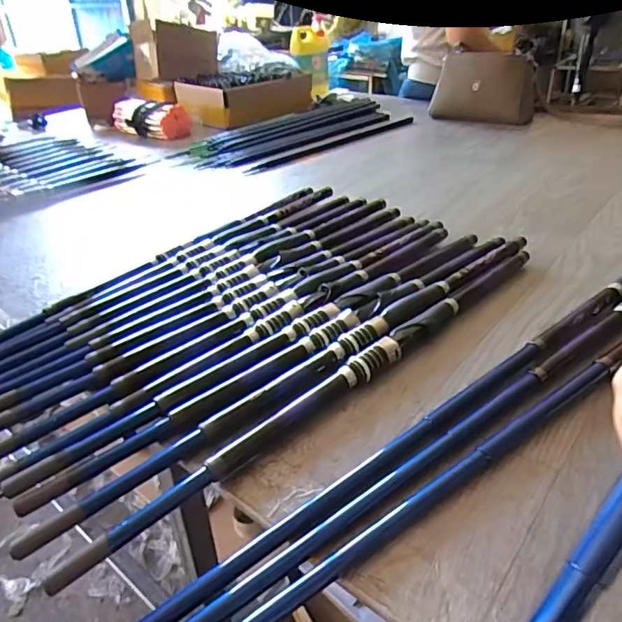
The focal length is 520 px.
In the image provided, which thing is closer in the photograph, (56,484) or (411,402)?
(56,484)

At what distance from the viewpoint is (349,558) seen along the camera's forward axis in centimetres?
36.7

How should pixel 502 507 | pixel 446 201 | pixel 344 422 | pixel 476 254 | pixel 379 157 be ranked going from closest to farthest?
pixel 502 507
pixel 344 422
pixel 476 254
pixel 446 201
pixel 379 157

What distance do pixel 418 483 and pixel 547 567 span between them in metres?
0.103

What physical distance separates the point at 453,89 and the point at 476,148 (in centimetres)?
28.4

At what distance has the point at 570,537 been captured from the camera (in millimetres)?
369

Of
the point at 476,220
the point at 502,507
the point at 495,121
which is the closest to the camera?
the point at 502,507

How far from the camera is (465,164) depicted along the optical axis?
1.128 m

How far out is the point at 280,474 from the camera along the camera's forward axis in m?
0.434

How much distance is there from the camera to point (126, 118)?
146.4cm

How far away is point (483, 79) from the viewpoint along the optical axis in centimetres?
136.6

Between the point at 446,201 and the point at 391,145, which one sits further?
the point at 391,145

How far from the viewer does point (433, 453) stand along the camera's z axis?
1.420ft

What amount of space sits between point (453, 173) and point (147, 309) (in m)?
0.717

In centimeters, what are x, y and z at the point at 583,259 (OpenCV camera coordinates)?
(38.1, -7.2, 72.6)

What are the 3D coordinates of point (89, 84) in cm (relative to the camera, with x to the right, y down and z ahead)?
(-70.2, -71.6, 164.4)

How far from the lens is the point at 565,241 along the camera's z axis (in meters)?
0.774

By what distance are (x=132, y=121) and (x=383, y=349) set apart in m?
1.232

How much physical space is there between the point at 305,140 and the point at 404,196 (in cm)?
53.1

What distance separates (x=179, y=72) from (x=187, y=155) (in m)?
0.614

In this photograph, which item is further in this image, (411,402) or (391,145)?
(391,145)

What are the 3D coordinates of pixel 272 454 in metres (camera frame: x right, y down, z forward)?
(-0.034, 0.125, 0.451)

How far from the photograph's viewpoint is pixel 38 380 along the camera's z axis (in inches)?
20.94
